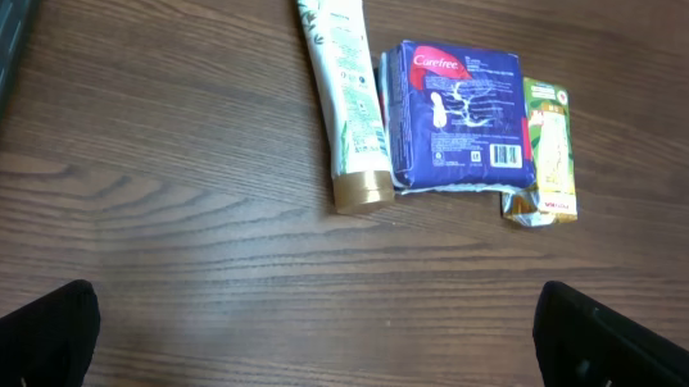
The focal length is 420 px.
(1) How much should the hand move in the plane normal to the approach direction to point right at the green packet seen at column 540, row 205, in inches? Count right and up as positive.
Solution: [+8.1, -5.1]
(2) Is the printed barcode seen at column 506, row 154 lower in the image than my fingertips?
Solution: no
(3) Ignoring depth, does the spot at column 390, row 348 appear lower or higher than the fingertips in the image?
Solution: lower
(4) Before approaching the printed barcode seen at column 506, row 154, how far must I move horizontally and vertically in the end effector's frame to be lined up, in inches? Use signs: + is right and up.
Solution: [+6.5, -3.1]
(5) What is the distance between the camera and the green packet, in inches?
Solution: 14.6
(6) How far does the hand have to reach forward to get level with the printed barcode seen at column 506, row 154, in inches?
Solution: 9.6
